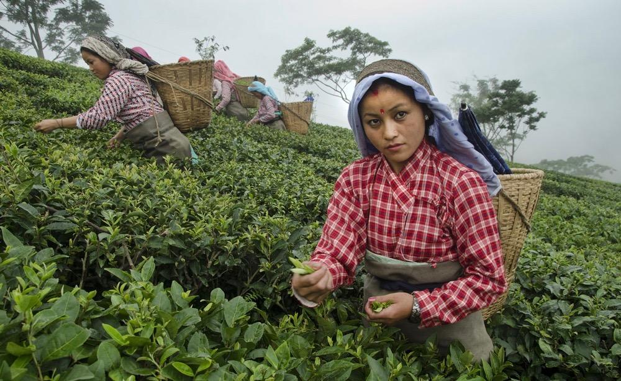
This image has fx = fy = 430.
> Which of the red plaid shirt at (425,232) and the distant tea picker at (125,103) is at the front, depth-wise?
red plaid shirt
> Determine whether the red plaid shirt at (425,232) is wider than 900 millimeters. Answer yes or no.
no
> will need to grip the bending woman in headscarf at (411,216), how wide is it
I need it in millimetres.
415
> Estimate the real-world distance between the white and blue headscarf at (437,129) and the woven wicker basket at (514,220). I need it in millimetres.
319
